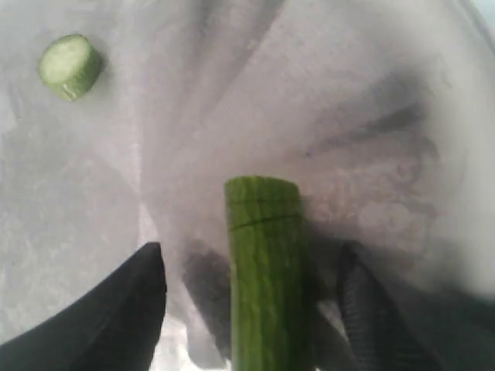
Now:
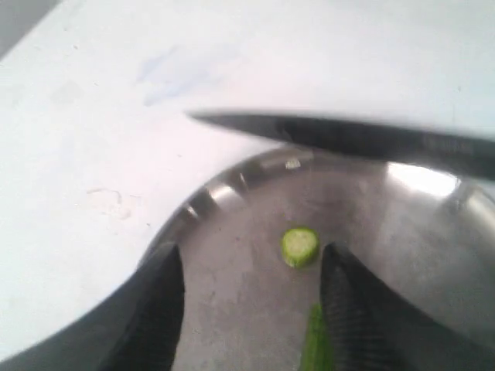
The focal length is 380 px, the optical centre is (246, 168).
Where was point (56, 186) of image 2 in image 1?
out of view
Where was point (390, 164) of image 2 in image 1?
out of view
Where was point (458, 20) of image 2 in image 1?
out of view
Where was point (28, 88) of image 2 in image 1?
out of view
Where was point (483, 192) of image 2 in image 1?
out of view
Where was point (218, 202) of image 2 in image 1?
out of view
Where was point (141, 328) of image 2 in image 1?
on the gripper
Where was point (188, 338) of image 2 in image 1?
out of view
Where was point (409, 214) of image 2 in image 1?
out of view
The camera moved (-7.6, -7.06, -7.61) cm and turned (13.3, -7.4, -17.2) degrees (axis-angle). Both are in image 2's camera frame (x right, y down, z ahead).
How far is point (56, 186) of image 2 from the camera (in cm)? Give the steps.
Same point in image 1: out of view, so can't triangulate
Estimated depth ≈ 32.0 cm
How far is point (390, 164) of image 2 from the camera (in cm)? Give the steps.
Same point in image 1: out of view, so can't triangulate
Estimated depth ≈ 25.9 cm
